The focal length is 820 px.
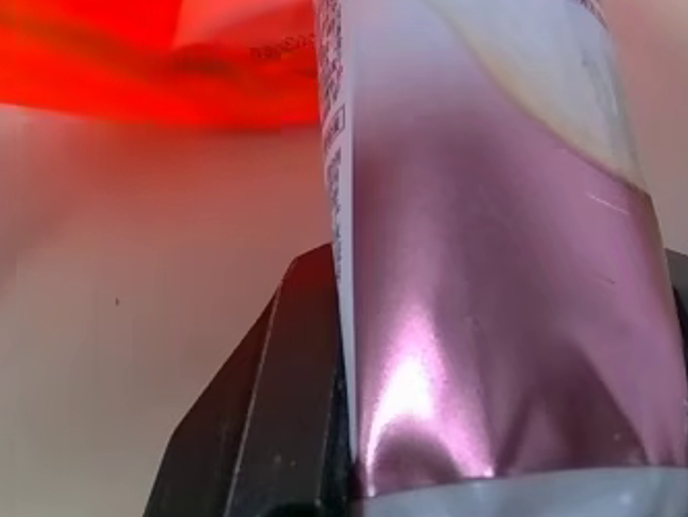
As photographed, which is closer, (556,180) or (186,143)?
(556,180)

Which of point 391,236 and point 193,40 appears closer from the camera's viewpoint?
point 391,236

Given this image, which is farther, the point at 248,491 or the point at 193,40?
the point at 193,40

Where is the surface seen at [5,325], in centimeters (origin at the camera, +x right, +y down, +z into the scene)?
(-5.5, 1.1, 13.8)

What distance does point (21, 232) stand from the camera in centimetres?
15.0

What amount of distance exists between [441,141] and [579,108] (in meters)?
0.014

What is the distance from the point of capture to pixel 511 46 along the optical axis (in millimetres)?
74

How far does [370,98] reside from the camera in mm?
77

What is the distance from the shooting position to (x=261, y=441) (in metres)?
0.063

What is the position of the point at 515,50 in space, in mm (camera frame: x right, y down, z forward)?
(16, -19, 74)

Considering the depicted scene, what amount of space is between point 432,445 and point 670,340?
2.1 centimetres

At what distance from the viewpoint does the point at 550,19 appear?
7.8 cm

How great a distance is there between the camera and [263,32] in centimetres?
13.9

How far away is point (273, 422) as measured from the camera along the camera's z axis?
0.064 metres

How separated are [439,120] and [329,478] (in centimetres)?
3.1

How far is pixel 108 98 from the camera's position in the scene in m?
0.148

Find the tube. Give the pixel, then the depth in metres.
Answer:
(478, 255), 0.064 metres
